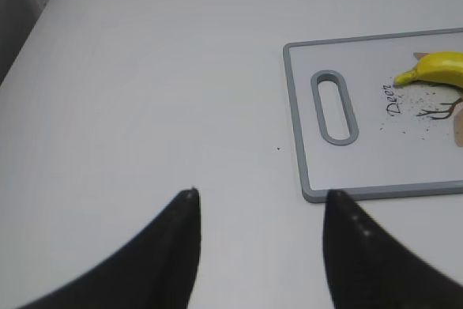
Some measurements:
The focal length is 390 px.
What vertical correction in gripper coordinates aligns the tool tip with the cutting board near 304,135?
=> down by 9.3 centimetres
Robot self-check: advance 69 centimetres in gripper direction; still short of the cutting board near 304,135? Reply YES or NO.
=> NO
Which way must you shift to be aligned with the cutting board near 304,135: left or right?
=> right
